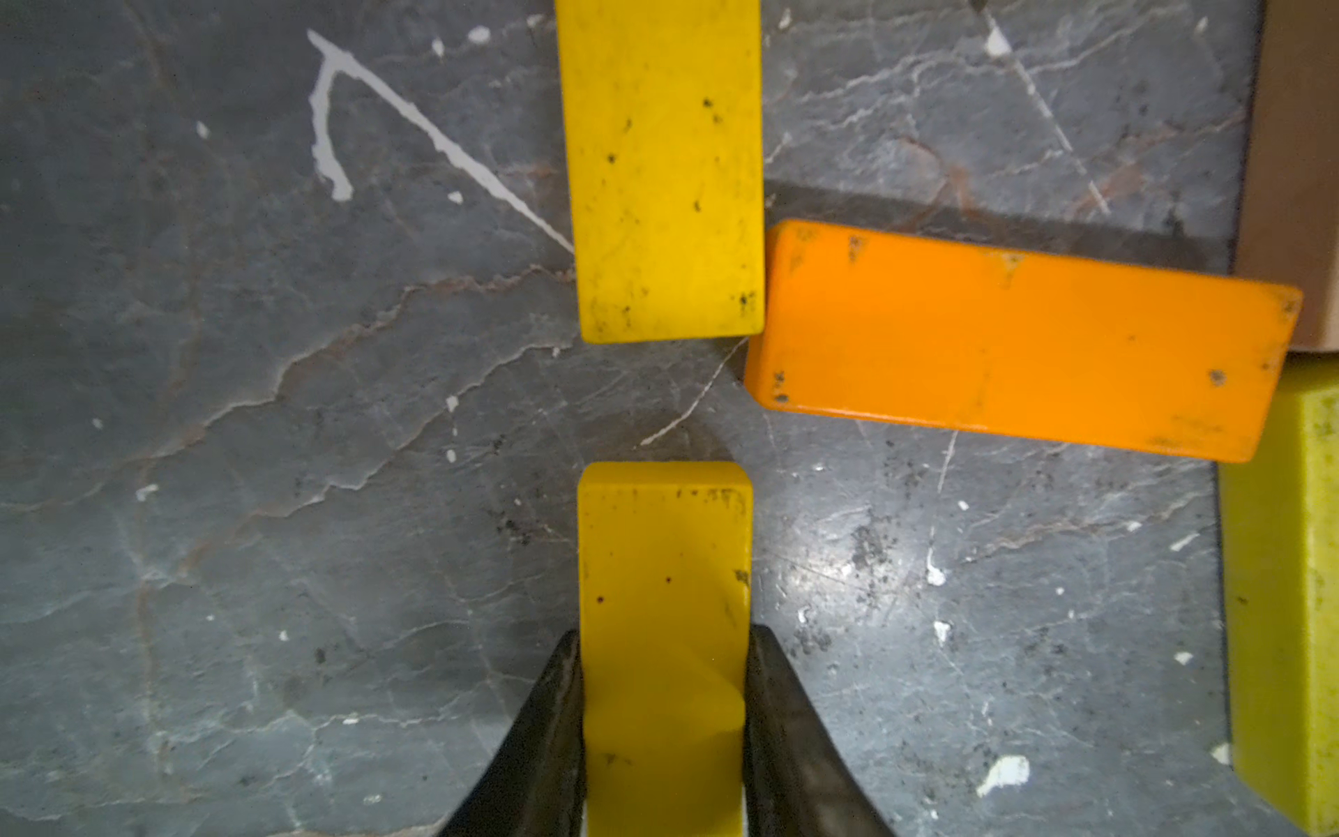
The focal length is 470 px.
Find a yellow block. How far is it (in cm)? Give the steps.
Position in the image: (667, 515)
Endpoints: (581, 649), (746, 649)
Size in pixels = 746 - 581 = 165 px
True size: about 2.6 cm
Depth = focal length * true size / size in pixels = 470 * 2.6 / 165 = 7.4 cm
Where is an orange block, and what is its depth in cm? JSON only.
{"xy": [927, 333], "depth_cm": 7.5}
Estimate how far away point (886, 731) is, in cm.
10.2
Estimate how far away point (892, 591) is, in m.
0.097
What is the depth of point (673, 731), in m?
0.075
